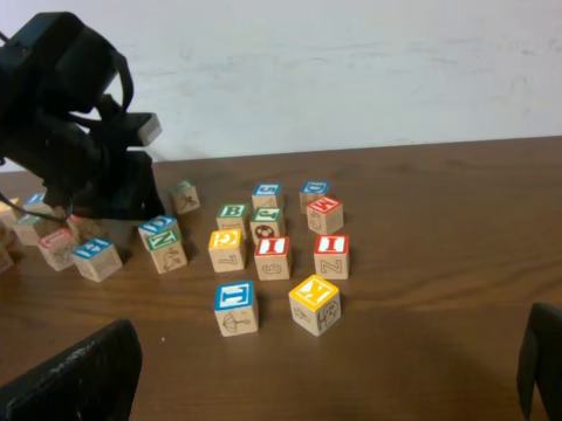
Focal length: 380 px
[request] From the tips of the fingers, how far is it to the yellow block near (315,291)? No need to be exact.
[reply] 21 cm
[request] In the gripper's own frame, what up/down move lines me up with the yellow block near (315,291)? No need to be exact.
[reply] down 12 cm
